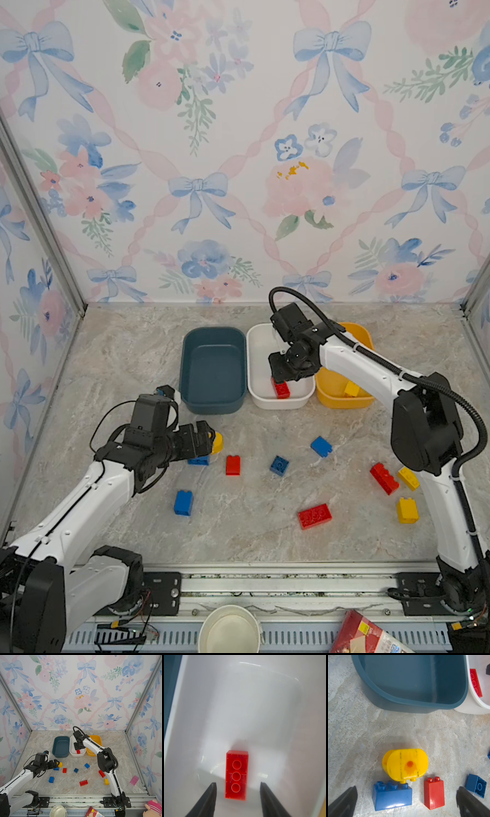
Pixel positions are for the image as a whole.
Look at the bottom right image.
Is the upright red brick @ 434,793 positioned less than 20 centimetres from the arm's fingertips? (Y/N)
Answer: Y.
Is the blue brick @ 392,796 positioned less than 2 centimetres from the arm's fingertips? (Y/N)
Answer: N.
